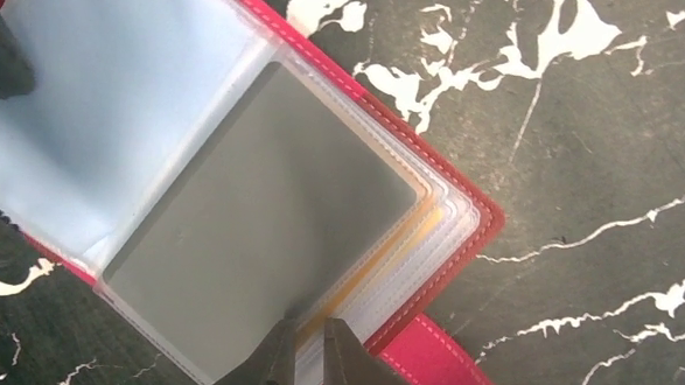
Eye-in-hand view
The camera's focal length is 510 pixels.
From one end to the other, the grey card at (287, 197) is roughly 3.7 in.
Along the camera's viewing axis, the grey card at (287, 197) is 6.0 in out.
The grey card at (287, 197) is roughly 2.2 in across.
